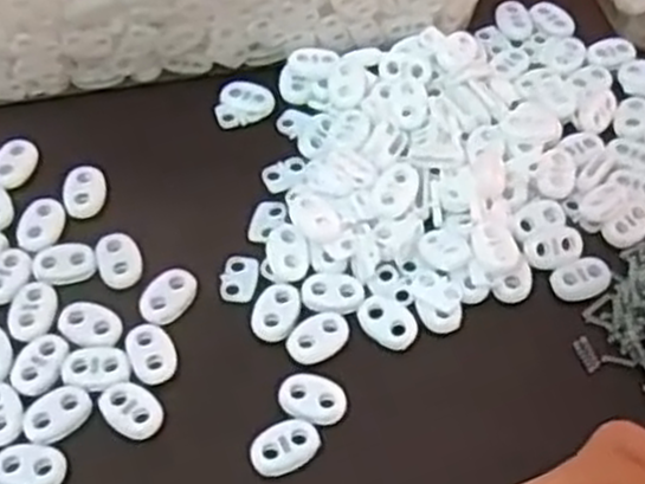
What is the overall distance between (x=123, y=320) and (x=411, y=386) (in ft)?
0.338

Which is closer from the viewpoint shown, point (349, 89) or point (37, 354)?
point (37, 354)

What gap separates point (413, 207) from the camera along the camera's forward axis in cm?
35.4

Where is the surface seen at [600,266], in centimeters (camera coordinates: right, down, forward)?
(10.2, 0.9, 34.6)

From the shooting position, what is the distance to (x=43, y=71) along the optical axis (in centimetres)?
38.8

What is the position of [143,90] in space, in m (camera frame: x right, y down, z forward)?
(-0.075, -0.064, 0.403)

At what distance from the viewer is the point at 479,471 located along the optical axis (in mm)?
308

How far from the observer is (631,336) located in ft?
1.084

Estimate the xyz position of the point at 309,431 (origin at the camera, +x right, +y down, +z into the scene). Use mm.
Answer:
(-4, 62, 313)

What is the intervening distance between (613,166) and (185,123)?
174 millimetres

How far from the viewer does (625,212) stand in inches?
14.08

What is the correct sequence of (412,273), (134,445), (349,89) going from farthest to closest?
(349,89)
(412,273)
(134,445)

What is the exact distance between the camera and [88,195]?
0.369m

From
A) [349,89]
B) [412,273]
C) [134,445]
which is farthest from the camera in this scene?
[349,89]

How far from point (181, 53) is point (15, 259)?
4.22 inches

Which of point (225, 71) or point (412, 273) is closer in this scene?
point (412, 273)

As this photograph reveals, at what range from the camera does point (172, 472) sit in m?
0.309

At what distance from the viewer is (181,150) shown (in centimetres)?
38.5

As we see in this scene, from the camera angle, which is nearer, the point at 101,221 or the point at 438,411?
the point at 438,411

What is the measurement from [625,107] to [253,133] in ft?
0.508

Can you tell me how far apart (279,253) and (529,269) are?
92mm

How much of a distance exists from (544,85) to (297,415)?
0.179 m

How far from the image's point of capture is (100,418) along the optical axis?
0.317 metres
